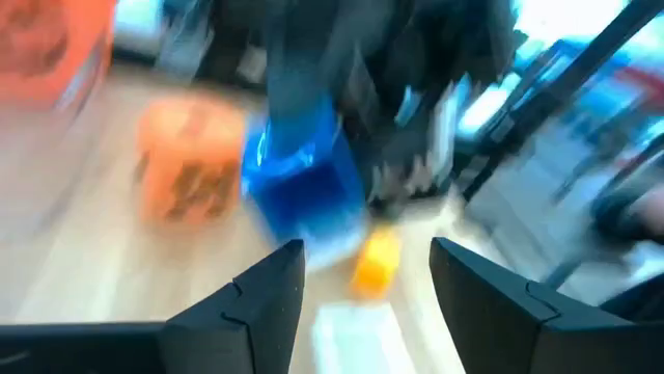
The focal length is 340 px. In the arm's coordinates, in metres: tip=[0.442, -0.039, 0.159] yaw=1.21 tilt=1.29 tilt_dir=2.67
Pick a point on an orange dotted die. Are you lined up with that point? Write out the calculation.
Orange dotted die: at (379, 256)
Spot straight below the gripper: below the picture
Error right in the picture ≈ 0.075 m
Error up in the picture ≈ 0.119 m
Picture right, in the arm's axes = (cos(yaw), sin(yaw)) = (cos(1.21), sin(1.21)) = (0.353, 0.936)
Picture up, in the arm's axes = (-sin(yaw), cos(yaw)) = (-0.936, 0.353)
Move = error right × picture right + error up × picture up = 0.075 × (0.353, 0.936) + 0.119 × (-0.936, 0.353) = (-0.085, 0.112) m
Goal = tip + move = (0.442, -0.039) + (-0.085, 0.112) = (0.357, 0.073) m
Distance to move = √((-0.085)² + 0.112²) = 0.141 m
Lined up (within 0.02 m)? 0.141 ≥ 0.02, so no
